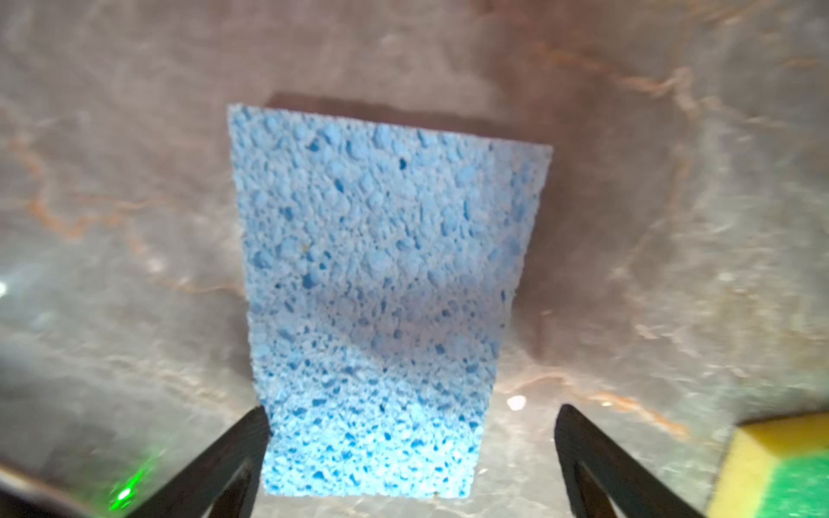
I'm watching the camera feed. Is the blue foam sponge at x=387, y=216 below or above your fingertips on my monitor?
above
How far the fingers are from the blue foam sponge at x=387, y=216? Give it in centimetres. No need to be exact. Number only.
6
